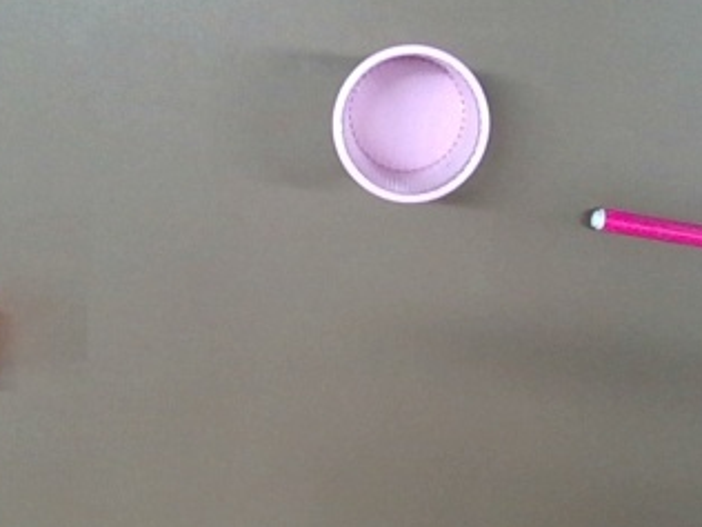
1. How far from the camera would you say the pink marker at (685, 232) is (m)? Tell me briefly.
0.602 m.
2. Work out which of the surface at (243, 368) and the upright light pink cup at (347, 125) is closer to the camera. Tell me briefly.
The upright light pink cup at (347, 125) is in front.
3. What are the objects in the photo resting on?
They are resting on a plain grey-brown surface.
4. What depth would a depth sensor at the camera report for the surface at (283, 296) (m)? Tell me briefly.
I'd say 0.630 m.
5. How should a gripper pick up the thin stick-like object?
Close the jaws gently across its narrow width.
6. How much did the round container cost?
Can't tell from the photo.
